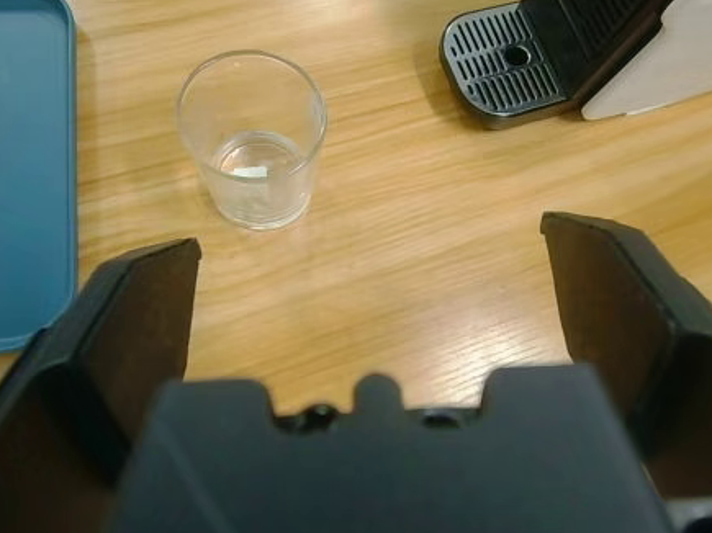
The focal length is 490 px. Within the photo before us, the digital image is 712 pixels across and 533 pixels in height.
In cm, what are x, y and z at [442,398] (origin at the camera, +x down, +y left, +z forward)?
(8.1, -5.4, 29.8)

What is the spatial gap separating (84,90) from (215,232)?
0.126 m

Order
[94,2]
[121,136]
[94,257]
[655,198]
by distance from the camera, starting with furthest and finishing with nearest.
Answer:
[655,198] → [94,2] → [121,136] → [94,257]

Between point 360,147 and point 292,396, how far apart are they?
17.1cm

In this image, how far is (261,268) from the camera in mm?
301

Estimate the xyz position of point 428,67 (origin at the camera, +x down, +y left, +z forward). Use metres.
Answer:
(-0.146, -0.053, 0.360)

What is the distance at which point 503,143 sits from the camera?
0.353 m

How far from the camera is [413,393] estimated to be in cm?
29.6

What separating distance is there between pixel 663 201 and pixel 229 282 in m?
0.319

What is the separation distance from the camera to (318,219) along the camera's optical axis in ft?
1.036

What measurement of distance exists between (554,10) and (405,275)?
0.670 ft

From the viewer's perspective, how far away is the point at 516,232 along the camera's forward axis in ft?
1.102

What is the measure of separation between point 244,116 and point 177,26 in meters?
0.081

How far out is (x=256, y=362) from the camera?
287 millimetres

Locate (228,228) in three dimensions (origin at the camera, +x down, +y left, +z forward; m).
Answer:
(-0.024, 0.080, 0.306)

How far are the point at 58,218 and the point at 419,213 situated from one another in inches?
8.74

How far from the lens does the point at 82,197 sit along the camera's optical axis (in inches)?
11.66

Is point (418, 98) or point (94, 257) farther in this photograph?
point (418, 98)

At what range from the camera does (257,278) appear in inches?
11.79

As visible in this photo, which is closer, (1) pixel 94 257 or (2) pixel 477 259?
(1) pixel 94 257

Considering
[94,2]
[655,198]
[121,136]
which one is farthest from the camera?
[655,198]

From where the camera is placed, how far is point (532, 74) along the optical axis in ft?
1.118

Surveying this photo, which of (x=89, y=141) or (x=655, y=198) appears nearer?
(x=89, y=141)
